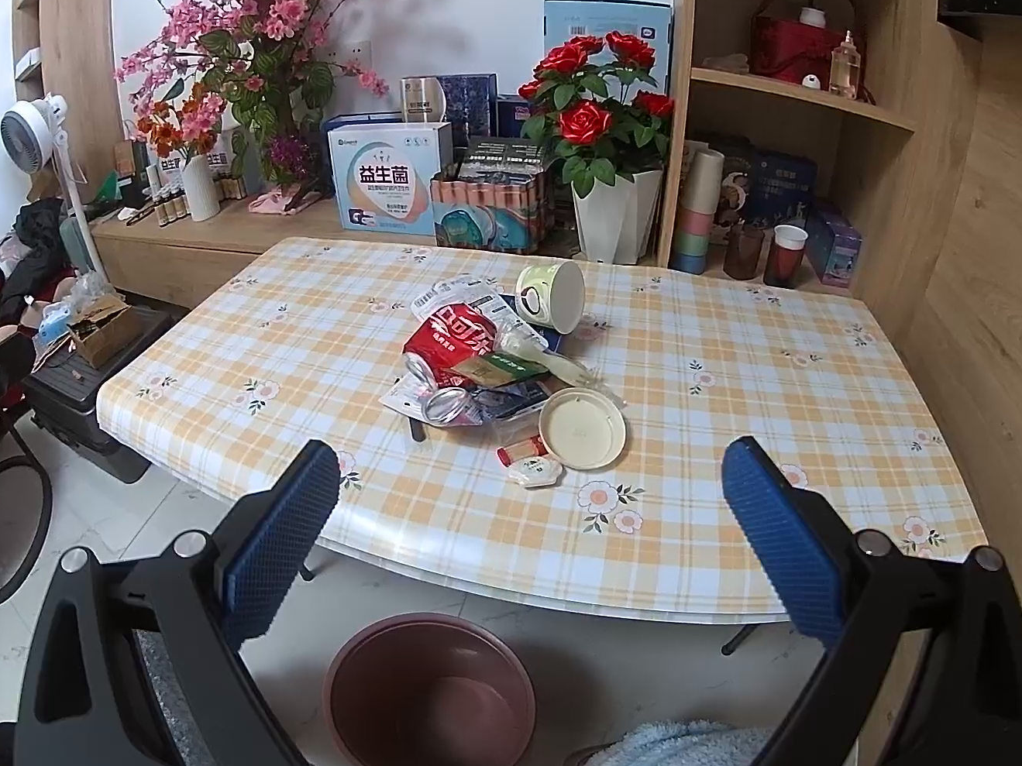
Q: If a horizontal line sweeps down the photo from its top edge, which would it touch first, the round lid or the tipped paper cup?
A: the tipped paper cup
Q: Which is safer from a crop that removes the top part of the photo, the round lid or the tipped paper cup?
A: the round lid
